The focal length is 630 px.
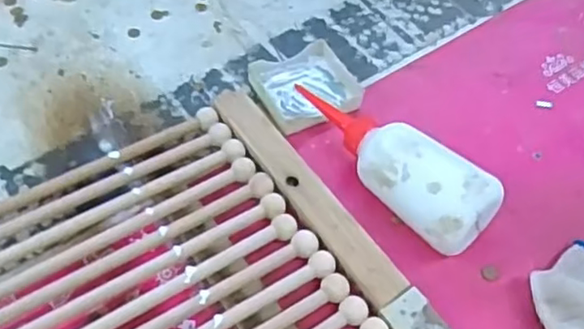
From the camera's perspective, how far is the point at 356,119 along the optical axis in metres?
0.481

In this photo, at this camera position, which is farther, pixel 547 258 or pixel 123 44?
pixel 123 44

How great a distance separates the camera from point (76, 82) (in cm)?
52.9

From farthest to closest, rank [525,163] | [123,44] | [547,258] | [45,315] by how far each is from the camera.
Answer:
1. [123,44]
2. [525,163]
3. [547,258]
4. [45,315]

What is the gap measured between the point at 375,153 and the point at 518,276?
0.436ft

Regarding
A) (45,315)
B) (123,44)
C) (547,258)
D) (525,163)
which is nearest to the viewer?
(45,315)

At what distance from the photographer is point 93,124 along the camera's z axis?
1.648 feet

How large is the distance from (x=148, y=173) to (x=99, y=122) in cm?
6.8

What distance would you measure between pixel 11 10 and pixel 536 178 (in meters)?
0.476

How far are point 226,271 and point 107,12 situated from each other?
0.284 metres

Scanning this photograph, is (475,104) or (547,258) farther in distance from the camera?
(475,104)

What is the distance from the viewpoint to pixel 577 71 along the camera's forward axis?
56.7 centimetres

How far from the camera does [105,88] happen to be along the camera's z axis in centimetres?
52.5

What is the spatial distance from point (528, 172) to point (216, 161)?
24.5 cm

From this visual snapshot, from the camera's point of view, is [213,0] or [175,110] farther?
[213,0]

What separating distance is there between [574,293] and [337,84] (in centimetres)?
25.0

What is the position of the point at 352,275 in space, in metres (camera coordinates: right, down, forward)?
(0.041, 0.076, 0.428)

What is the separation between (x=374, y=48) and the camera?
572 millimetres

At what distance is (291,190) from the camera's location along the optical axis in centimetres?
46.2

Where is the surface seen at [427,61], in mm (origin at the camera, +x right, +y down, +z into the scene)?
(122, -93, 568)

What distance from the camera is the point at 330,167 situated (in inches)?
19.55

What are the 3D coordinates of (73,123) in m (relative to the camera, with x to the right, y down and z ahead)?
(-0.173, -0.032, 0.503)

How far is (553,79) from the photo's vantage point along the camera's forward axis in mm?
560
